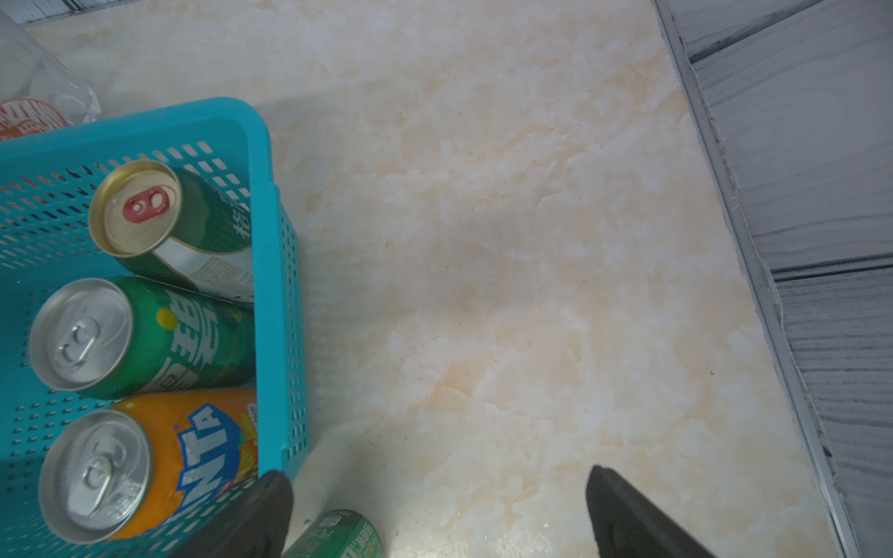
What is the current distance between the fingertips and the orange can at 144,460? Round it.
~0.15 m
The gripper must shift which way to line up with the silver-topped green can at 169,223, left or right?
left
How far ahead, along the approach direction, is the silver-topped green can at 169,223 from the gripper fingers? Round it.
~0.10 m
